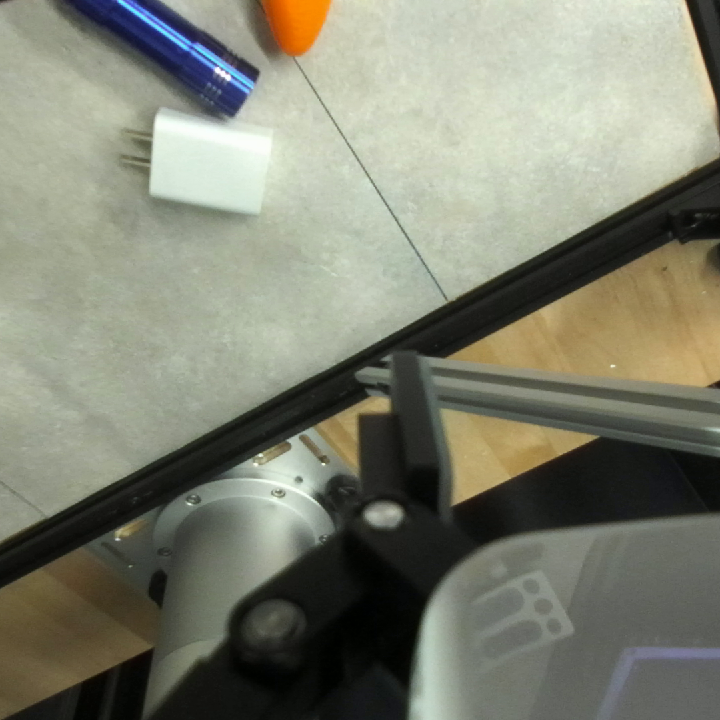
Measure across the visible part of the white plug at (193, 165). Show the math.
Actual size ~ 3.9 cm
Endpoints: (187, 202), (202, 118)
Size in pixels = sqrt((202 - 187)**2 + (202 - 118)**2) = 85 px
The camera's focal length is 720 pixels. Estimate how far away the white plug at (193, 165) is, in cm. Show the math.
Depth = focal length * actual size / size in pixels = 720 * 3.9 / 85 = 33.0 cm
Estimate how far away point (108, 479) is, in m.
0.46
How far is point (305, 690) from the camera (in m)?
0.10
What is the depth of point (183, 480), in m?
0.47
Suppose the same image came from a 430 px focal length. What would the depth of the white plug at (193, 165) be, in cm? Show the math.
Depth = focal length * actual size / size in pixels = 430 * 3.9 / 85 = 19.7 cm
